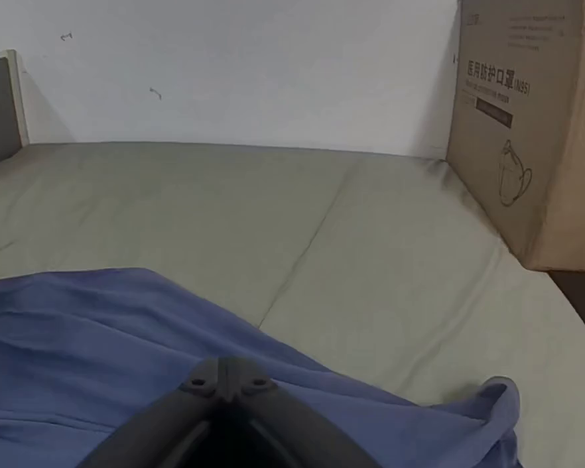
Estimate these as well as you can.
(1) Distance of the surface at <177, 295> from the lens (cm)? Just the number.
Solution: 46.8
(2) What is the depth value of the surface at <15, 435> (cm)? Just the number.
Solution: 25.7
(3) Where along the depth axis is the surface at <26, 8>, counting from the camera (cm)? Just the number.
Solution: 95.3
